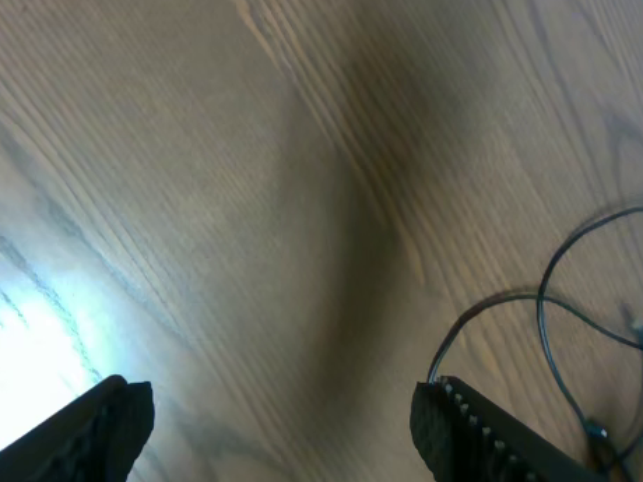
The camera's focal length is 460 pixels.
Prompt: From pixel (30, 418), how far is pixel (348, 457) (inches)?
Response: roughly 9.8in

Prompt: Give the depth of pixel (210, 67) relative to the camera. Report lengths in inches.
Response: roughly 13.2in

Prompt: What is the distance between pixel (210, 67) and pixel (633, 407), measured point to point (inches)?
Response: roughly 20.4in

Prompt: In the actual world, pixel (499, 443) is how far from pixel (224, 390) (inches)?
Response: roughly 12.2in

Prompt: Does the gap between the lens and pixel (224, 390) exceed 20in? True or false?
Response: false

